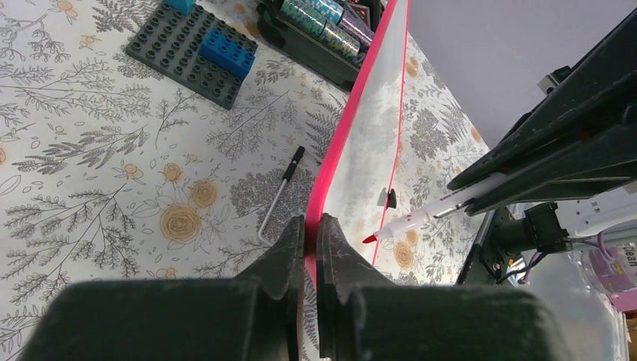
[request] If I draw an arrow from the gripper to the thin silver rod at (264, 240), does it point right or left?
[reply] left
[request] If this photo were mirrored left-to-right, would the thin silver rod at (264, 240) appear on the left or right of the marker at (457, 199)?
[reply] right
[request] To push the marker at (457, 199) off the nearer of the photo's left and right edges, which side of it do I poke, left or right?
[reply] left
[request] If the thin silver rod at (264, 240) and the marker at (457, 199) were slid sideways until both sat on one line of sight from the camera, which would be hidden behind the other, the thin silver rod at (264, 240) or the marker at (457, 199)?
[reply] the thin silver rod
